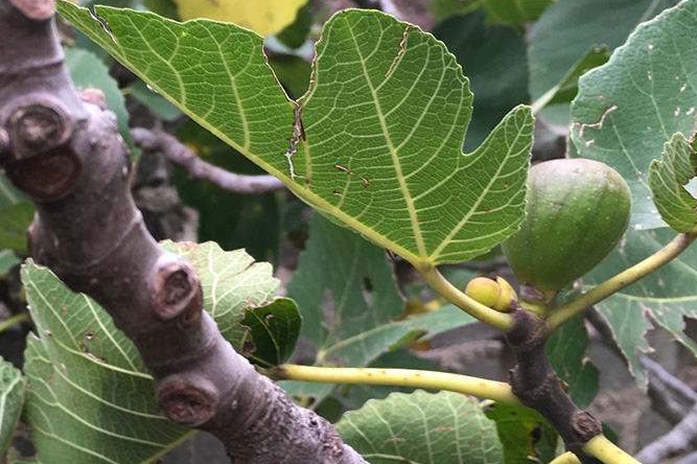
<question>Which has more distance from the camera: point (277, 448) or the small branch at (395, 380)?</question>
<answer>small branch at (395, 380)</answer>
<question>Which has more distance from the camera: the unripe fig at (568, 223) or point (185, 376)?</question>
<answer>unripe fig at (568, 223)</answer>
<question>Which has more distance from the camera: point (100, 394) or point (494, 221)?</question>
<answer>point (100, 394)</answer>
